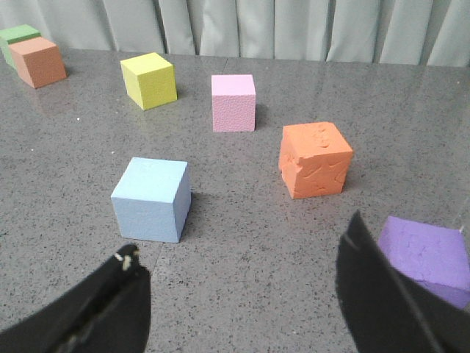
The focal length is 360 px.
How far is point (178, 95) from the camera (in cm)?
60.8
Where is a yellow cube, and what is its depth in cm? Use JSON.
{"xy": [149, 75], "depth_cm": 54.3}
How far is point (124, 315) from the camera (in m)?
0.100
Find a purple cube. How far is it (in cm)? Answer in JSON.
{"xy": [428, 253], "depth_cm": 28.5}
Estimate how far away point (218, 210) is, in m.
0.403
